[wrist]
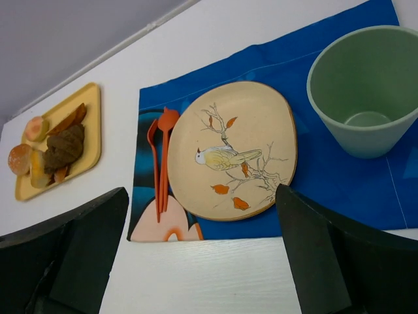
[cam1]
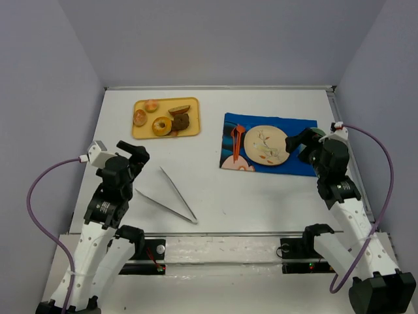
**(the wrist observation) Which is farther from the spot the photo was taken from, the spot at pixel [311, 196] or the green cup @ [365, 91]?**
The spot at pixel [311, 196]

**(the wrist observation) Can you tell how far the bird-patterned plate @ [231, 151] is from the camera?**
37.3 cm

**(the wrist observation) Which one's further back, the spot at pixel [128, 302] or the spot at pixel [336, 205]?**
The spot at pixel [128, 302]

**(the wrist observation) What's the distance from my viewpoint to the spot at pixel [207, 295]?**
34.0 cm

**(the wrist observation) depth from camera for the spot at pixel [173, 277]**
37.1 cm

